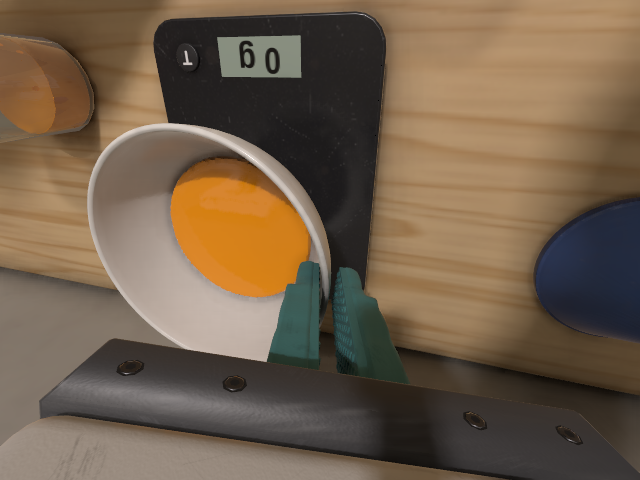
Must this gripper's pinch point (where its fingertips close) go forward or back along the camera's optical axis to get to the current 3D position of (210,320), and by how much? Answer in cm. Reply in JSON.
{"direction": "forward", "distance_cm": 4.4}

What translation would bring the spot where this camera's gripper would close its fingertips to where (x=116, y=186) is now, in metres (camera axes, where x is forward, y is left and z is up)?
(0.001, 0.123, 0.057)

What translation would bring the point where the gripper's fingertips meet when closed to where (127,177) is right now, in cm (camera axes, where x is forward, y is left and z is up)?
(0.2, 11.7, 6.2)

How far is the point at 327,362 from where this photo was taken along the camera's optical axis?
12.03 inches

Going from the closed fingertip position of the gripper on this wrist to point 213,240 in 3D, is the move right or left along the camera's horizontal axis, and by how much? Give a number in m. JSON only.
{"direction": "left", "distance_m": 0.077}

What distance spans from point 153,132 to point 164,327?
13.2 centimetres

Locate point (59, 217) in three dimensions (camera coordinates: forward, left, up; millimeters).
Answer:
(366, 304, 26)

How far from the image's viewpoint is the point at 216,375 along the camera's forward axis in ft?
0.21

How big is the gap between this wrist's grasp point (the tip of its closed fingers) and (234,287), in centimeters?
8.3

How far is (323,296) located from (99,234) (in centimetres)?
14.4

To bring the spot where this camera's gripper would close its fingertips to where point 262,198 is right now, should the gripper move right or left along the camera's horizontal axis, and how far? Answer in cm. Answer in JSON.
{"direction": "left", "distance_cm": 3.9}

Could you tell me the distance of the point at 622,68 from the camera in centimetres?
18.2

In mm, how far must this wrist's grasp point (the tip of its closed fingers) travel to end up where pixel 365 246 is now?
83

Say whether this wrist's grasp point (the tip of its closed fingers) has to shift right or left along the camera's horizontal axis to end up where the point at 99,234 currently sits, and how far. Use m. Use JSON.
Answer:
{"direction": "left", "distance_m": 0.138}

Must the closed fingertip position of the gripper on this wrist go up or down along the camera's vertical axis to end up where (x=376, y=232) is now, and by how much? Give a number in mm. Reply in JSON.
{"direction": "up", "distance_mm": 32}

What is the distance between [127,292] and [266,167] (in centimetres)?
14.2

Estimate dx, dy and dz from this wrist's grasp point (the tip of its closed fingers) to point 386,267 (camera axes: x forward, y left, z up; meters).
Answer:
(0.097, -0.056, 0.001)

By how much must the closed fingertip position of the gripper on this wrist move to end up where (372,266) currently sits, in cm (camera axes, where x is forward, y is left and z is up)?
(10.0, -4.4, 0.2)

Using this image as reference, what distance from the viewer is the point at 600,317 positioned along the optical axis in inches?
8.18

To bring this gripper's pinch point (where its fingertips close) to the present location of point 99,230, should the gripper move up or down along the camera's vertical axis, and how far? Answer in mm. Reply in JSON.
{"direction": "up", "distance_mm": 31}
